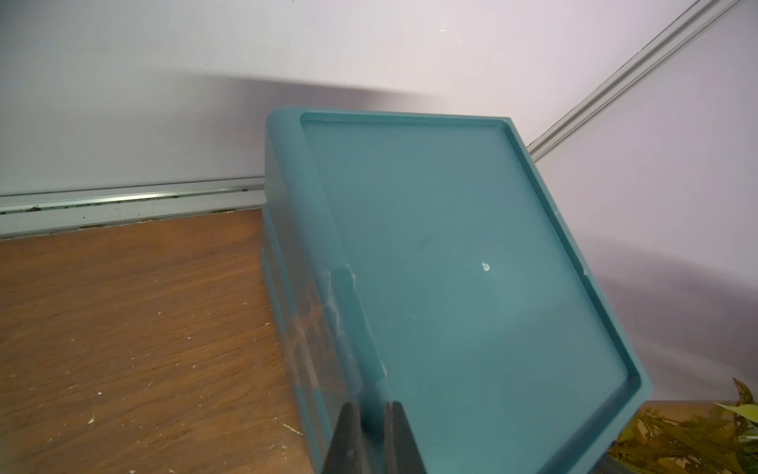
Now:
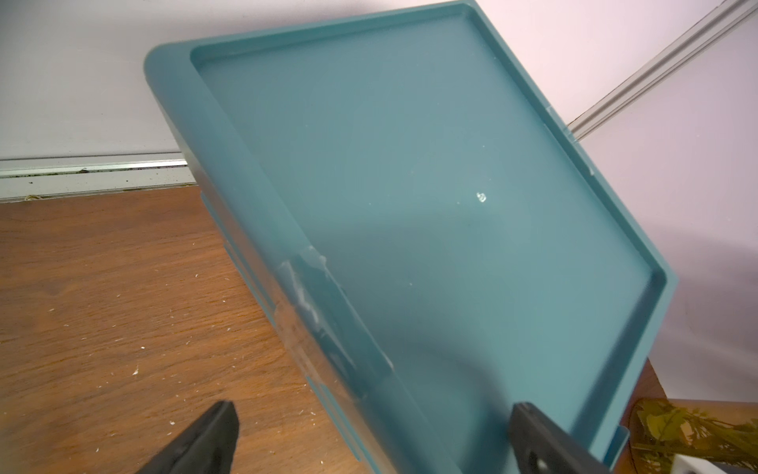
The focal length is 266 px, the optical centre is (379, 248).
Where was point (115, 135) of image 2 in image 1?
[71, 173]
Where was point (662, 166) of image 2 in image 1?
[605, 186]
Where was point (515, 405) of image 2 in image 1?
moved
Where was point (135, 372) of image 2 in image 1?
[91, 421]
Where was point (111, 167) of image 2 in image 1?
[66, 205]
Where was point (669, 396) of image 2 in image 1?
hidden
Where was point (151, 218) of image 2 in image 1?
[111, 256]
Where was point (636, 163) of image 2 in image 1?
[583, 183]
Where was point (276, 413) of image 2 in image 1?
[245, 450]
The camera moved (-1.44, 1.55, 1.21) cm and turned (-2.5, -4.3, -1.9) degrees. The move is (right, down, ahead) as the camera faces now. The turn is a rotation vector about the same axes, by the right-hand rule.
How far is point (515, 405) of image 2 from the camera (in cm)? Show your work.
Match in image 1: it moved, so can't triangulate
Depth ≈ 9.0 cm
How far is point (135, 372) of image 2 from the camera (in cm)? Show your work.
Match in image 1: (91, 421)
Lens distortion: small, but non-square pixels can throw off triangulation
Depth ≈ 23.7 cm
